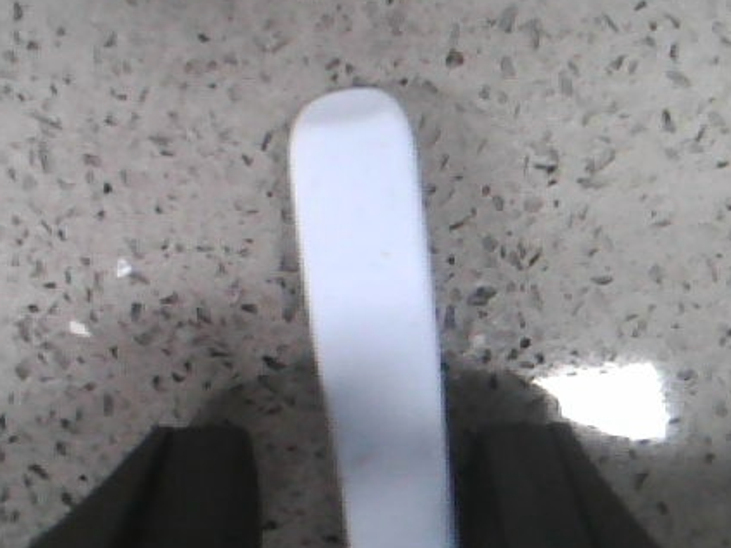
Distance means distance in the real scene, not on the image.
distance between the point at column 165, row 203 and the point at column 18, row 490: 5 centimeters
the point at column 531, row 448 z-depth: 10 centimeters
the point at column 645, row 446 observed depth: 13 centimeters
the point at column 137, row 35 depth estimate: 13 centimeters
